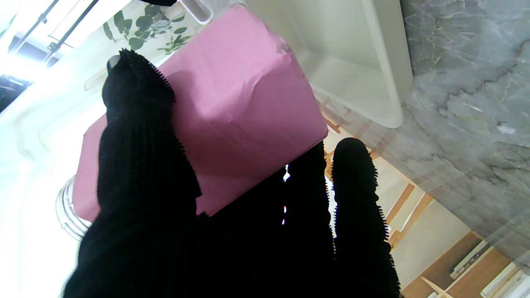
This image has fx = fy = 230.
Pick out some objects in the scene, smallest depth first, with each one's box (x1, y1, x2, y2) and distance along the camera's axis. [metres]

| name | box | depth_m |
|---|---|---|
| white plastic bin | [245, 0, 412, 128] | 0.256 |
| wooden shelf | [421, 247, 509, 298] | 0.319 |
| green leafy plant | [103, 5, 190, 55] | 0.940 |

